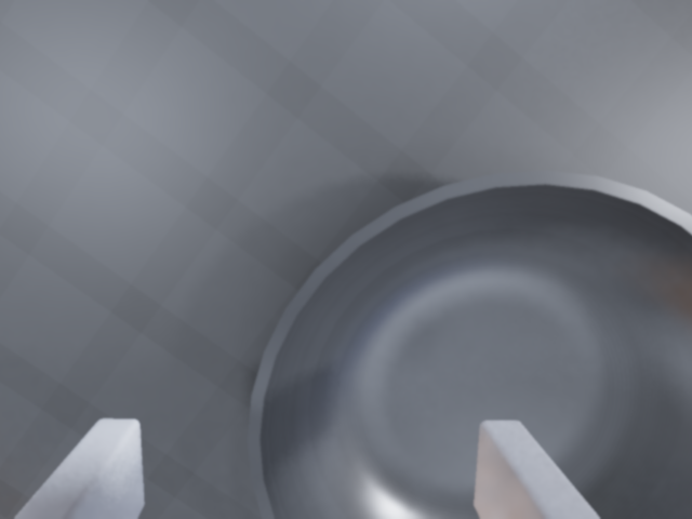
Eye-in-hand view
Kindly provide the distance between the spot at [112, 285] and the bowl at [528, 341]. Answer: about 12.2 centimetres
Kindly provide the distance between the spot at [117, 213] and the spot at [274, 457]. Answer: about 8.0 centimetres
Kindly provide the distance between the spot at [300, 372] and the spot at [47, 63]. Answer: about 10.8 centimetres
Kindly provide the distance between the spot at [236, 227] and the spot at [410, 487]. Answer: about 9.5 centimetres
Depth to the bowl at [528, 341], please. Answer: about 14.3 centimetres
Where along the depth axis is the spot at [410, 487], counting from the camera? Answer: about 14.9 centimetres
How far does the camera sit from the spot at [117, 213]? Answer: about 13.4 centimetres
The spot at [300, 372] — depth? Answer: about 12.6 centimetres
